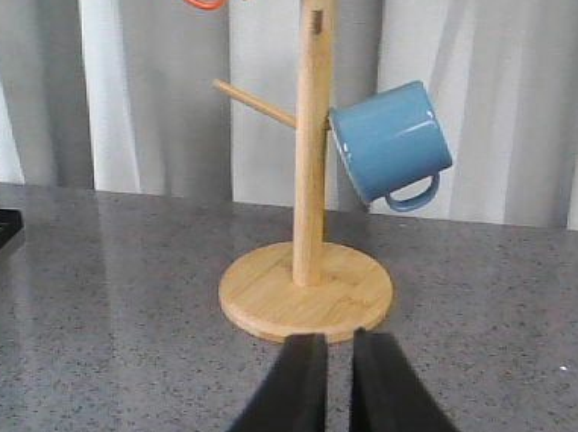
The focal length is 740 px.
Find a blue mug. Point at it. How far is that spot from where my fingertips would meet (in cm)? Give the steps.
Where the fingertips would meet: at (351, 410), depth ≈ 11.7 cm
Blue mug: at (390, 140), depth ≈ 48.6 cm
Ahead = object depth - fingertip depth = 48.6 - 11.7 = 36.9 cm
Right of the fingertips ≈ 2.8 cm
Down from the fingertips ≈ -7.7 cm
Straight-line distance = √(ahead² + right² + down²) = √(36.9² + 2.8² + (-7.7)²) = 37.8 cm
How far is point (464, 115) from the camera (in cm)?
64.5
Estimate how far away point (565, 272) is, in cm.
61.5
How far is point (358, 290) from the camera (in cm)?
55.7
